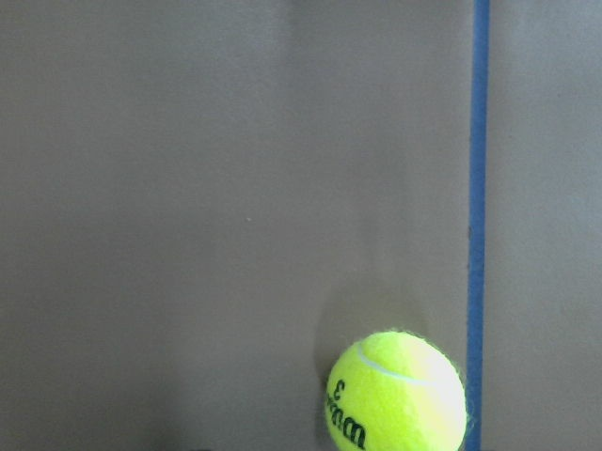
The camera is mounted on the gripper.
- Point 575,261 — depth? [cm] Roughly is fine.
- 27 cm.
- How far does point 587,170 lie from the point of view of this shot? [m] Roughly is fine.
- I'd estimate 0.27 m.
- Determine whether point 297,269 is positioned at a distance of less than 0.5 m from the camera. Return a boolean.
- True
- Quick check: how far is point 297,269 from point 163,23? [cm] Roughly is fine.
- That's roughly 16 cm.
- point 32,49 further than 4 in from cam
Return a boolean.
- True
